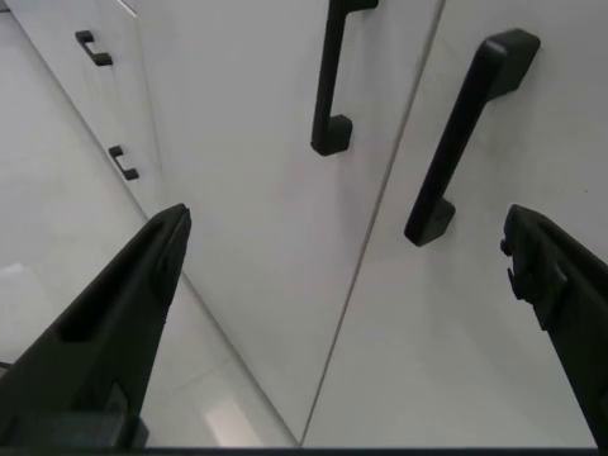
Looking at this photo, what's the depth of the point at (260,302)? Report lengths in cm. Number only.
50.4

The point at (55,70) farther than the point at (207,422) by? Report lengths in cm. Number only.
55.5

Next: the point at (84,238) or the point at (208,337), which is closer to the camera?
point at (208,337)

What's the camera depth reading for the point at (418,123)? Report lengths in cm. Number only.
19.5

Estimate the distance between the camera and the point at (466,373). Report lengths in cm. Number only.
23.1

